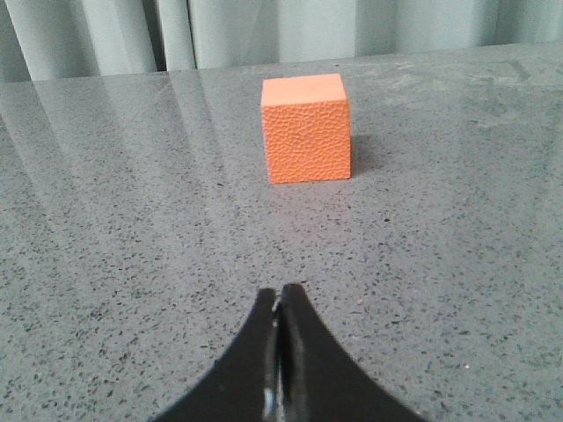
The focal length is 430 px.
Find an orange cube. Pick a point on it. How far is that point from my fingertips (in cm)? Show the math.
Where the fingertips would meet: pixel (289, 319), depth ~ 11.7 cm
Orange cube: pixel (306, 127), depth ~ 29.3 cm
Ahead = object depth - fingertip depth = 29.3 - 11.7 = 17.6 cm
Right of the fingertips ~ 1.6 cm
Down from the fingertips ~ -8.1 cm
Straight-line distance = sqrt(ahead**2 + right**2 + down**2) = sqrt(17.6**2 + 1.6**2 + (-8.1)**2) = 19.4 cm
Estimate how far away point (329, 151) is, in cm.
30.2
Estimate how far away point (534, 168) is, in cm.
30.1
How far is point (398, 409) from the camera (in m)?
0.063
